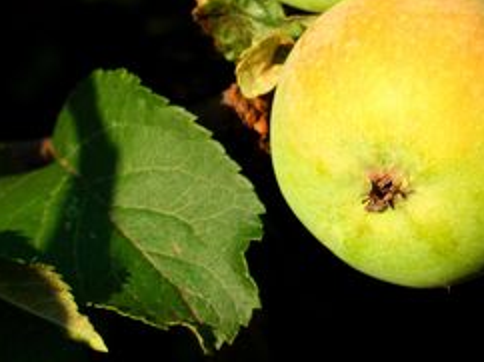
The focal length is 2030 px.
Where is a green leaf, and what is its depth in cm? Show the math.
Pixel: (133, 211)
Edges: (1, 179), (257, 295)
Span in pixels = sqrt((257 - 1)**2 + (295 - 179)**2) = 281 px
Physical span ~ 6.0 cm
Depth = focal length * physical span / span in pixels = 2030 * 6.0 / 281 = 43.3 cm
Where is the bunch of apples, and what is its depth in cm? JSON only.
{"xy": [423, 43], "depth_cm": 39.7}
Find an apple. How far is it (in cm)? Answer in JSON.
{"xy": [423, 131], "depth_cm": 39.1}
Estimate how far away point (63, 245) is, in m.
0.434
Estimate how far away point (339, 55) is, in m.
0.403
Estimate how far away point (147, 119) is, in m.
0.446
